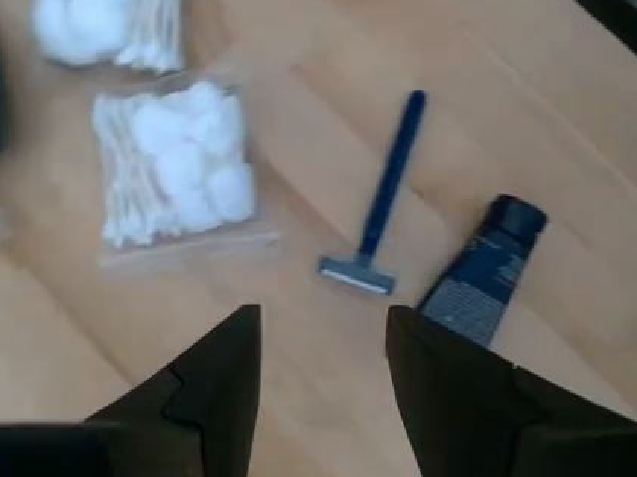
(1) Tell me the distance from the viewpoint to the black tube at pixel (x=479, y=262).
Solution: 254 mm
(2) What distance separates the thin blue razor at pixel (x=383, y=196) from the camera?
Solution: 269 mm
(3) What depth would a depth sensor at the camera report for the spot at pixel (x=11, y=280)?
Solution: 257 mm
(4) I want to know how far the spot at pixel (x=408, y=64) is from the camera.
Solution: 287 mm
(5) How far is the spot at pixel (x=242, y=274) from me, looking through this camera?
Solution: 265 mm
